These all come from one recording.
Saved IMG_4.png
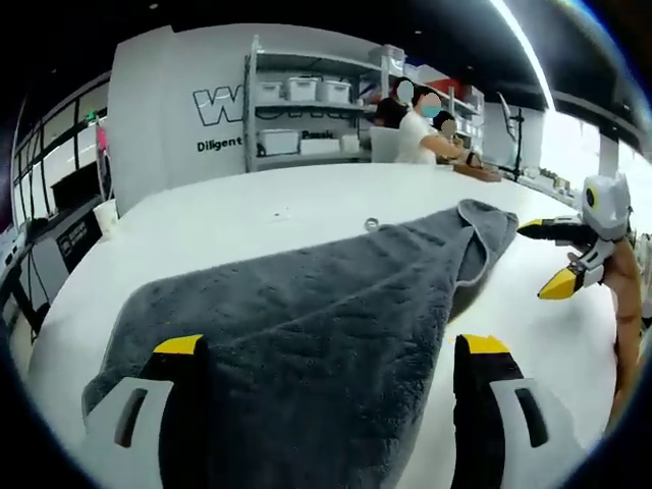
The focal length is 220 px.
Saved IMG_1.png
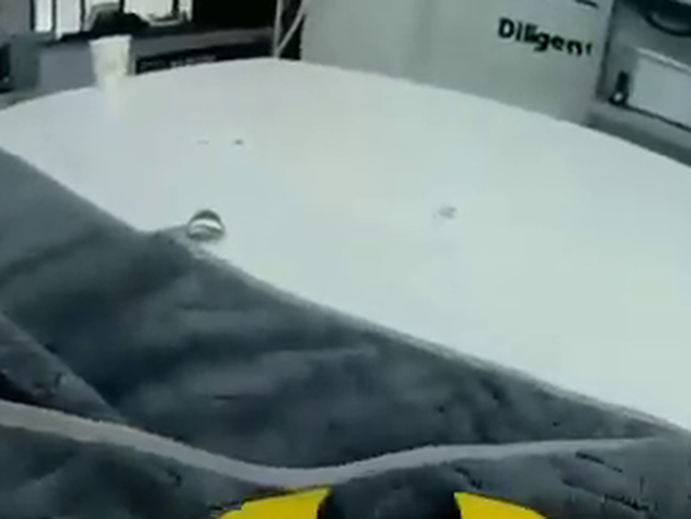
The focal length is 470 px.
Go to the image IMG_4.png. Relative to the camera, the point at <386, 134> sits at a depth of 154.0 cm.
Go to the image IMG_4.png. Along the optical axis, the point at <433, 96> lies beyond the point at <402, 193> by 64.3 cm.
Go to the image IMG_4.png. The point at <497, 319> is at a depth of 16.0 cm.
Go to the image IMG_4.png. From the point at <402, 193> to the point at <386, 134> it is 126.4 cm.
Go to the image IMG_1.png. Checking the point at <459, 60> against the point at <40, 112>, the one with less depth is the point at <40, 112>.
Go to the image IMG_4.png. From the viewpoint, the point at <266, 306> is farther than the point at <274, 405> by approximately 8.3 cm.
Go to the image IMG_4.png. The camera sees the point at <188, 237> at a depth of 30.8 cm.
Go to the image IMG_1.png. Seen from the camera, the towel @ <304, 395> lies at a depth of 15.7 cm.
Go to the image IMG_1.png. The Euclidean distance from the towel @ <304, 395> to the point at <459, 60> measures 254.2 cm.
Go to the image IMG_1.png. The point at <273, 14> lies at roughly 275.7 cm from the camera.
